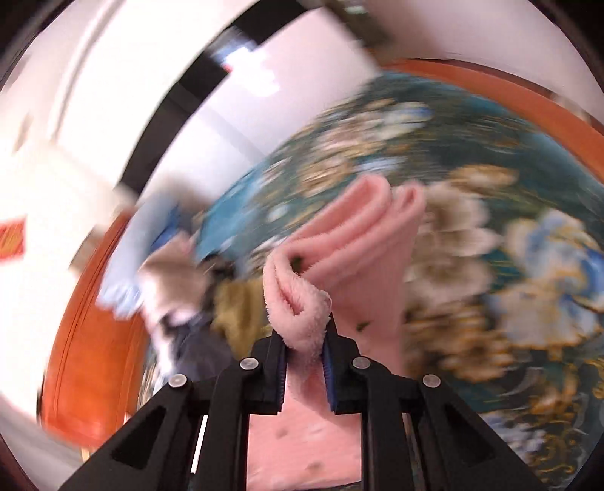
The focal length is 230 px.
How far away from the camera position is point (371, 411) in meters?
0.054

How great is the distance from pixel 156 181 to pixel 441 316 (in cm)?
204.8

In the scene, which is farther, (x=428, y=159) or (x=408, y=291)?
(x=428, y=159)

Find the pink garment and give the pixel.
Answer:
[350,246]

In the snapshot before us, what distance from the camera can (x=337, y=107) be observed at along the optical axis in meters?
0.954

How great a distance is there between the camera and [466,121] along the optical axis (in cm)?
36.0

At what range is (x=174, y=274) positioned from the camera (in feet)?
1.653

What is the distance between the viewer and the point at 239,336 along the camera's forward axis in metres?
0.483

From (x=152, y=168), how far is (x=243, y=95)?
941 mm

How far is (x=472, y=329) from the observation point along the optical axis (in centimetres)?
22.0

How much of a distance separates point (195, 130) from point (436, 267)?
168.6 centimetres

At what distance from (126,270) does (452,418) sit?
125.7 cm

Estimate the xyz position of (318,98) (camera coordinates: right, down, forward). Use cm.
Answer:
(11.4, -104.3, 124.1)

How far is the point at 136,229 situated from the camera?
1.048 meters

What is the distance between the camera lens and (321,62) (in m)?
1.052

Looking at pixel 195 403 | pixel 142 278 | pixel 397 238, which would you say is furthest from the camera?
pixel 142 278

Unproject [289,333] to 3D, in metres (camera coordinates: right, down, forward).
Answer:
(-0.005, 0.031, 0.092)

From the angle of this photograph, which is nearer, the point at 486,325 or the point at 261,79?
the point at 486,325
